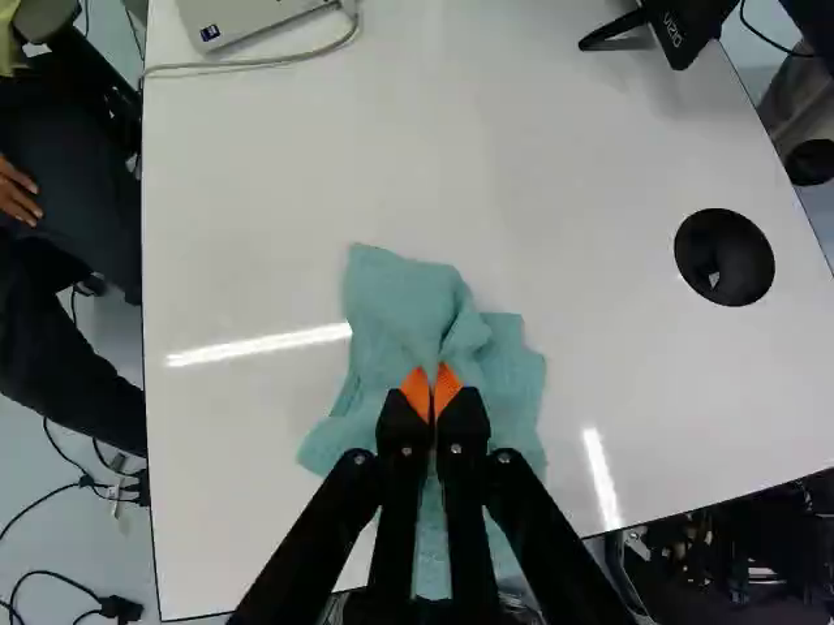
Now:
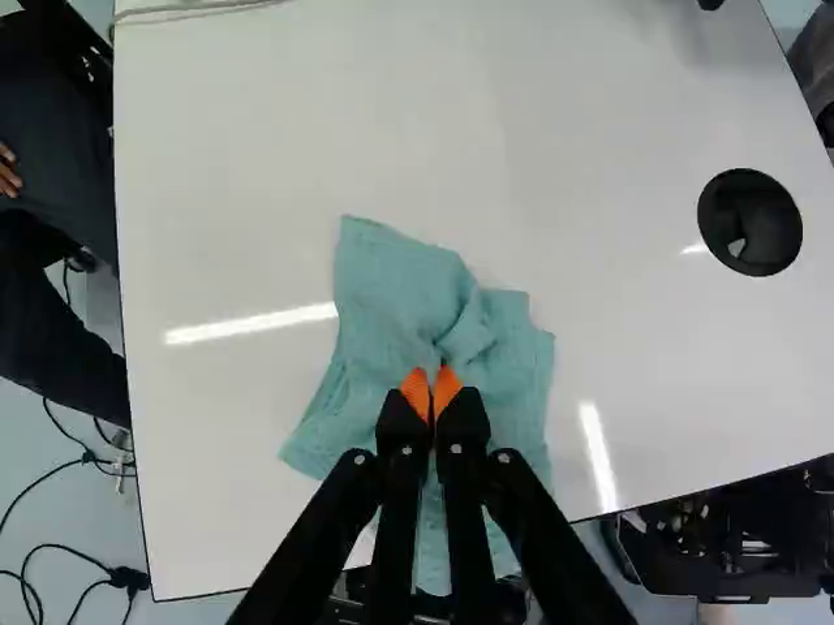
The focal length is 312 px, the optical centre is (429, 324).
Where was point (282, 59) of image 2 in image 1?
[299, 112]
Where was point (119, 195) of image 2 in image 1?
[147, 232]
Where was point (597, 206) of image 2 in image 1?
[583, 243]
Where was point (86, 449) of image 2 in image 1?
[84, 473]
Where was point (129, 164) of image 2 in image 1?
[157, 204]
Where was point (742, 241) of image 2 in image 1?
[717, 274]
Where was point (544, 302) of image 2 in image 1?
[536, 330]
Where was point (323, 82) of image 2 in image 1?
[336, 133]
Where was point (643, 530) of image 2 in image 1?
[647, 558]
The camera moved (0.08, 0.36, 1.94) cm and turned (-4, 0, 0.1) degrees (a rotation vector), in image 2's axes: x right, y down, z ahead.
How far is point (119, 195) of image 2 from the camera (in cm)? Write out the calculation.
In image 1: (147, 232)
Lens distortion: too large to triangulate
Depth by eye: about 24.1 cm
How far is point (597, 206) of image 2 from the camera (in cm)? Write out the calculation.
In image 1: (583, 243)
Lens distortion: small
Corrected for the turn = (583, 243) rotated by (4, 0, -0.1) degrees = (586, 219)
Parallax in y = 219 - 206 = 13 px
Pixels from centre = 219 - 324 = -105 px
Depth = (focal length * move down - pixels from centre * move ahead) / parallax = (312 * 0.36 - (-105) * 1.94) / 13 = (112.32 - (-203.7)) / 13 = 316.02 / 13 = 24.3 cm
